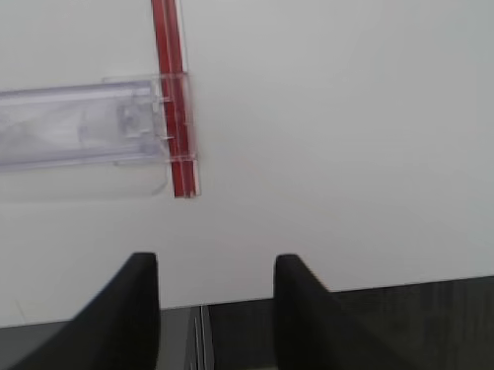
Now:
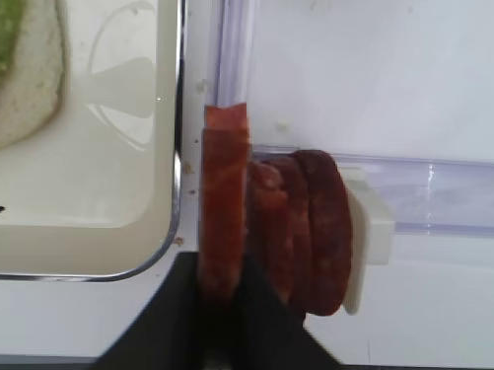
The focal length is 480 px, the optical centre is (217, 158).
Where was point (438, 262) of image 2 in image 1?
[51, 202]
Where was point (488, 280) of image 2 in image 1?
[113, 213]
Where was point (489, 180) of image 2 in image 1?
[63, 107]
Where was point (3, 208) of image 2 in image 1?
out of view
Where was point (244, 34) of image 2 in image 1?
out of view
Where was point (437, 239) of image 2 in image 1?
[39, 177]
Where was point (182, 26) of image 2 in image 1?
out of view
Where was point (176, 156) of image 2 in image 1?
out of view
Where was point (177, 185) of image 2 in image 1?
out of view
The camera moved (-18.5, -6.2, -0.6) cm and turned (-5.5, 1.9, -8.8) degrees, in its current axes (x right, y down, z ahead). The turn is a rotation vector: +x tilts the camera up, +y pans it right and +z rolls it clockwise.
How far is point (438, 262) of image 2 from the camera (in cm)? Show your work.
Match in image 1: (51, 202)
Lens distortion: small
With the camera's turn undone = (51, 202) rotated by (5.5, -1.9, 8.8) degrees = (32, 129)
Parallax in x = 32 - 438 = -406 px
Pixels from centre = 32 - 217 = -185 px
Depth = (focal length * move right - pixels from centre * move ahead) / parallax = (480 * (-18.5) - (-185) * (-0.6)) / (-406) = (-8880 - 111) / (-406) = -8991 / (-406) = 22.1 cm
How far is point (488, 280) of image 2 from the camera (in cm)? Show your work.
Match in image 1: (113, 213)
Lens distortion: small
With the camera's turn undone = (113, 213) rotated by (5.5, -1.9, 8.8) degrees = (93, 149)
Parallax in x = 93 - 488 = -395 px
Pixels from centre = 93 - 217 = -124 px
Depth = (focal length * move right - pixels from centre * move ahead) / parallax = (480 * (-18.5) - (-124) * (-0.6)) / (-395) = (-8880 - 74.4) / (-395) = -8954.4 / (-395) = 22.7 cm
